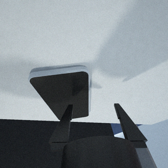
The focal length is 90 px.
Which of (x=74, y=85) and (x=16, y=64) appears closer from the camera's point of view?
(x=16, y=64)

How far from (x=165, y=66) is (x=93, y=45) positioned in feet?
0.361

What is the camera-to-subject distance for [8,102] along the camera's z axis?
5.59 inches

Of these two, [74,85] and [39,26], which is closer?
[39,26]

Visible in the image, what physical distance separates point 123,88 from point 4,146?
462 millimetres

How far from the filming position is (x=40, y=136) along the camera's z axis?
0.411m

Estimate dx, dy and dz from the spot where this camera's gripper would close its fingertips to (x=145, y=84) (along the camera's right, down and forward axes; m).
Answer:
(0.090, -0.029, 0.022)

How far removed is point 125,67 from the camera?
118 millimetres

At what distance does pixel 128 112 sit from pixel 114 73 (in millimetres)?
182

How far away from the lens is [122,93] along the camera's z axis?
0.552 feet

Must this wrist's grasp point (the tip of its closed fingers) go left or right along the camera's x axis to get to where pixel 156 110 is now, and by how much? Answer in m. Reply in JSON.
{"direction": "right", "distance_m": 0.198}

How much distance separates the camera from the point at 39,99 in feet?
0.485

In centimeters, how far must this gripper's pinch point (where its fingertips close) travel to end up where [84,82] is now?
3.7

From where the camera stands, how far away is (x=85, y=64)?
0.347ft

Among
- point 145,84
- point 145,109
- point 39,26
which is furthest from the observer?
point 145,109

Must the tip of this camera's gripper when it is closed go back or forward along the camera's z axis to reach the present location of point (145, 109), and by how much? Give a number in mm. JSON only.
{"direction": "forward", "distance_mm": 122}

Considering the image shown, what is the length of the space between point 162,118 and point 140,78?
13.97 inches

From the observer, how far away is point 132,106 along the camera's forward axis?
8.74 inches

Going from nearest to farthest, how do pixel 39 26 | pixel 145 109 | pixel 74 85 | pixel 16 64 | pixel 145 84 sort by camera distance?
pixel 39 26 < pixel 16 64 < pixel 74 85 < pixel 145 84 < pixel 145 109

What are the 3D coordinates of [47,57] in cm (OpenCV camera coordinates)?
(-3.6, -2.7, 9.2)

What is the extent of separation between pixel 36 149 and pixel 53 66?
1.415 ft

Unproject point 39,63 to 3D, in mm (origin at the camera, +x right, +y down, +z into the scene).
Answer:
(-46, -22, 96)

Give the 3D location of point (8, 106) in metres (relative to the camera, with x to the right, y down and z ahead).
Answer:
(-0.125, 0.037, 0.151)

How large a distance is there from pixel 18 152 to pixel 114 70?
0.459 metres

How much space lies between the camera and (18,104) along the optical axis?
15.1cm

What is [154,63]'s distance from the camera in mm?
119

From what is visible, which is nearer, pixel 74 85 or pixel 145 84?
pixel 74 85
